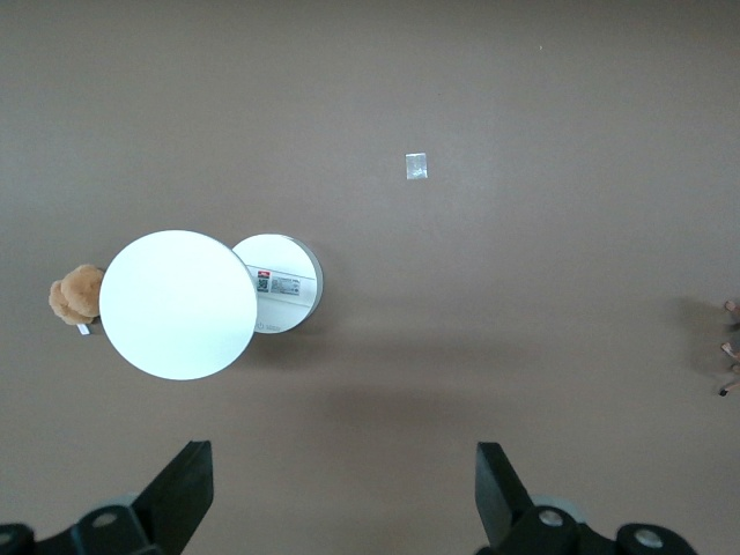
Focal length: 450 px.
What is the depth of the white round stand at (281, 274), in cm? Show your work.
Physical span ≈ 10.9 cm
Endpoints: (270, 235), (295, 325)
Span in the image = √((295 - 270)² + (325 - 235)²) = 93 px
Distance from the camera = focal length · physical span / span in the image = 450 · 10.9 / 93 = 52.7 cm
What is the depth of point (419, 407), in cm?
55.8
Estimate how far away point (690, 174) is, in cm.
51.1
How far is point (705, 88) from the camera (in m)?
0.502
